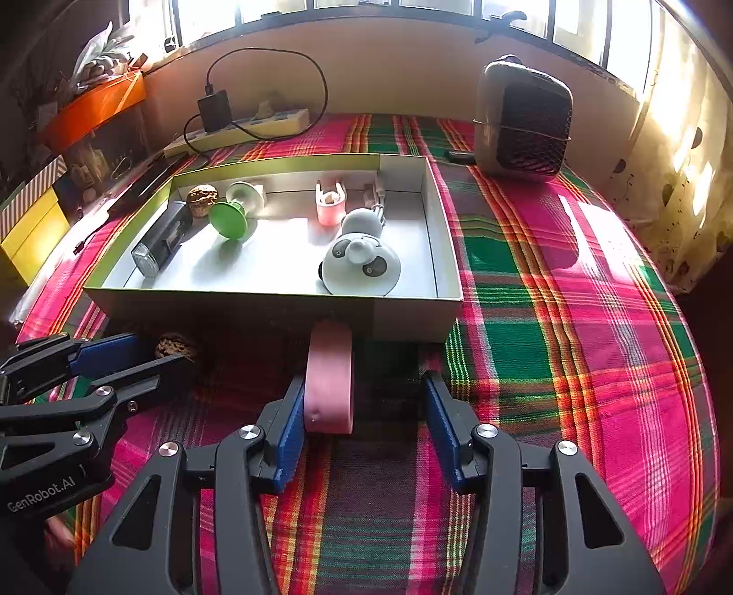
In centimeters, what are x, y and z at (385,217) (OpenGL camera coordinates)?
(1.6, 6.6, -20.2)

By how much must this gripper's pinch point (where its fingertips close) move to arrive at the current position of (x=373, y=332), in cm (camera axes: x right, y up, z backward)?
(0.3, 2.4, -0.3)

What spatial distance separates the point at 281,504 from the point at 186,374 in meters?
0.071

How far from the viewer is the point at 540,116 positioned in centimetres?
19.2

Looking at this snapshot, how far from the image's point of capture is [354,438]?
112mm

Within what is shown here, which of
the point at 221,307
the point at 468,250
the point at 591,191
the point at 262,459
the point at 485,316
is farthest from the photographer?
the point at 591,191

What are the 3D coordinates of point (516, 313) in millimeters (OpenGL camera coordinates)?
(90, -4, -150)

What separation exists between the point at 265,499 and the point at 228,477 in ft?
0.179

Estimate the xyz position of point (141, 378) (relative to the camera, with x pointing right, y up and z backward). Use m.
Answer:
(-0.093, -0.030, -0.088)

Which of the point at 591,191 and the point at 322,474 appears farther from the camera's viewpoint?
the point at 591,191

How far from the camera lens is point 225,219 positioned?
17.8cm

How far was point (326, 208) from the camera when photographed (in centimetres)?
18.6

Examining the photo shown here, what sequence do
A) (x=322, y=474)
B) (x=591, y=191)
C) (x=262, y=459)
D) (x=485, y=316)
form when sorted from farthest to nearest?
(x=591, y=191) → (x=485, y=316) → (x=322, y=474) → (x=262, y=459)

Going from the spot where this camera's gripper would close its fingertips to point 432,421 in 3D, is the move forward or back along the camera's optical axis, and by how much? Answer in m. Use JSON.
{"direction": "back", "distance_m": 0.029}

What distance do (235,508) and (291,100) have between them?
1.848 ft

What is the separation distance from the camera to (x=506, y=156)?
230 millimetres

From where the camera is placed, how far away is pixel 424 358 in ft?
0.441

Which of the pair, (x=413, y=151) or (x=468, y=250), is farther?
(x=413, y=151)

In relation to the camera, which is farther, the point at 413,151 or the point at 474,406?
the point at 413,151

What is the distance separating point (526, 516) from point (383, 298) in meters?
0.120

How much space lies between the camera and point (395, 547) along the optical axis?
0.082 metres

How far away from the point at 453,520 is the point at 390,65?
1.831ft

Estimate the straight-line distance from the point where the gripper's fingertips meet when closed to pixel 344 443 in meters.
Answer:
0.030

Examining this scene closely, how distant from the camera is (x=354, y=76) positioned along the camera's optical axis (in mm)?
366

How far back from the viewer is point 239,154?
313 mm

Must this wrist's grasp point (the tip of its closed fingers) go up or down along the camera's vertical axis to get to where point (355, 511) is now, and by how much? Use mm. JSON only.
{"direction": "down", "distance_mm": 47}

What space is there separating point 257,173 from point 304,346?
168mm
